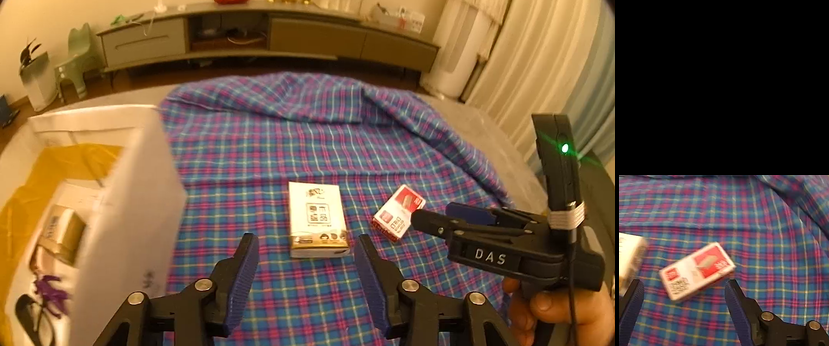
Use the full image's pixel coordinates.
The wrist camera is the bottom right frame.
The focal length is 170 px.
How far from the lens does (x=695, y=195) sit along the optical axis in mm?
237

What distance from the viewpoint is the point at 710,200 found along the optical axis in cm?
23.1

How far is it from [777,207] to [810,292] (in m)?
0.109

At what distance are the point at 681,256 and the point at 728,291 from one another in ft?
0.344

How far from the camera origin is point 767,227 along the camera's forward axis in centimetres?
20.6

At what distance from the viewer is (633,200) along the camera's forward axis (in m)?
0.238

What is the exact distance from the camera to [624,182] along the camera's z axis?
266mm

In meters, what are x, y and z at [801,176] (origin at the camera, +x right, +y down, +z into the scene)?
(0.106, -0.101, 0.186)

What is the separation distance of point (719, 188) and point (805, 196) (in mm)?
129

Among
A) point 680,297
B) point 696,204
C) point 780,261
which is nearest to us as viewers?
point 680,297

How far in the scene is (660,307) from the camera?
6.60 inches

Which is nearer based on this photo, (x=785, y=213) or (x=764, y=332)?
(x=764, y=332)

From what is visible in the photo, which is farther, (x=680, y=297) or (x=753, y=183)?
(x=753, y=183)

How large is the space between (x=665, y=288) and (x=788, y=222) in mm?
160

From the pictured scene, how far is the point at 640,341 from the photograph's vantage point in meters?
0.150

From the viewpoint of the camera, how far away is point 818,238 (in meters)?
0.189

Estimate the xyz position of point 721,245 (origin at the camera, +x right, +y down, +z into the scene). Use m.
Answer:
(-0.003, -0.018, 0.199)
